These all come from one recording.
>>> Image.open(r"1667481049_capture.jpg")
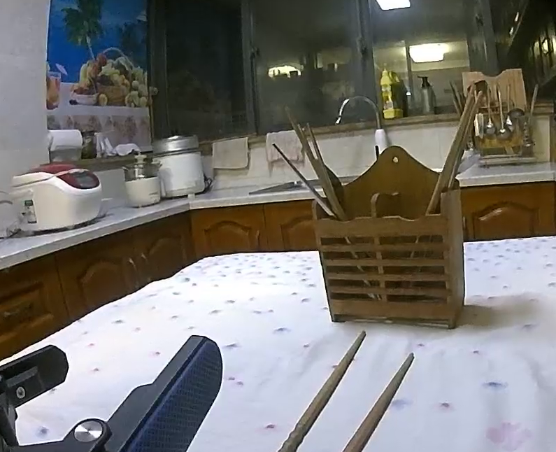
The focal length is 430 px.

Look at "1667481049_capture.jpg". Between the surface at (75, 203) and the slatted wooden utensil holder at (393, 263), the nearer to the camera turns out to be the slatted wooden utensil holder at (393, 263).
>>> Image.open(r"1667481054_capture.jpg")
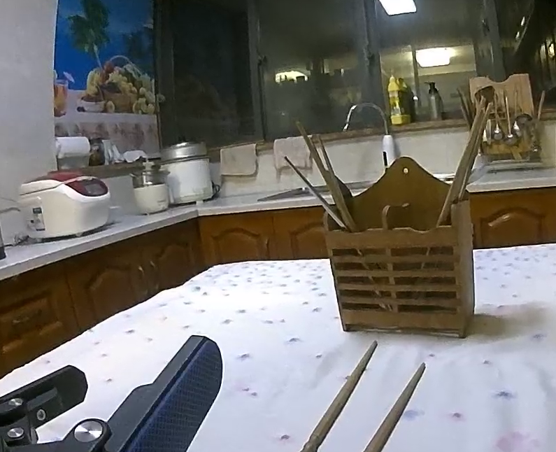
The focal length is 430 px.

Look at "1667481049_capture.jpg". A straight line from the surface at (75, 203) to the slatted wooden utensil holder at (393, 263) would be 4.0 feet long.
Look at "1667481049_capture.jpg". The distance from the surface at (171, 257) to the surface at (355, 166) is 3.1 feet.
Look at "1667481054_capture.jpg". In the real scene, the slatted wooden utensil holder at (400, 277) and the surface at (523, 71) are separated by 6.1 feet, point to point.
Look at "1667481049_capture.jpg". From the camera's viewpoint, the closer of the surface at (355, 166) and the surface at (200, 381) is the surface at (200, 381).
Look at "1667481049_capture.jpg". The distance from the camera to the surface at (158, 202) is 6.4 feet.
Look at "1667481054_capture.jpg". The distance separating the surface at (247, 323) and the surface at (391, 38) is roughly 6.3 feet.
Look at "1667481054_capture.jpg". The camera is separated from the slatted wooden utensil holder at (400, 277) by 1.4 feet.
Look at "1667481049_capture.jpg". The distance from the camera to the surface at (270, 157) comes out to 7.1 feet.
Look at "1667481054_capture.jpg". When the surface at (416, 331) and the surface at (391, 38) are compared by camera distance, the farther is the surface at (391, 38).
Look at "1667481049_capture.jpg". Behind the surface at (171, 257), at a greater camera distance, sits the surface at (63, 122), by 0.8 feet.
